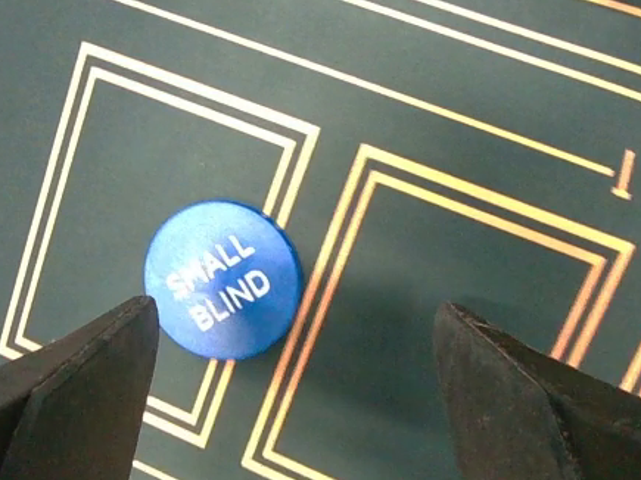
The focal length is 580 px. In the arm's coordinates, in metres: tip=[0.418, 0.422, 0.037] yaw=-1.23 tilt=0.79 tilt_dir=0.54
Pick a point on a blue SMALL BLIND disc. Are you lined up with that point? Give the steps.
Blue SMALL BLIND disc: pixel (223, 267)
Spot straight below the gripper: (312, 295)
Offset right in the image ≈ -0.027 m
Offset up in the image ≈ 0.008 m
Image right, in the arm's axes = (cos(yaw), sin(yaw)) = (cos(-1.23), sin(-1.23)) = (0.334, -0.942)
Image up, in the arm's axes = (-sin(yaw), cos(yaw)) = (0.942, 0.334)
Move = offset right × image right + offset up × image up = -0.027 × (0.334, -0.942) + 0.008 × (0.942, 0.334) = (-0.001, 0.028) m
Goal = tip + move = (0.418, 0.422) + (-0.001, 0.028) = (0.417, 0.450) m
Distance to move = √((-0.001)² + 0.028²) = 0.028 m
Lined up (within 0.02 m)? 0.028 ≥ 0.02, so no
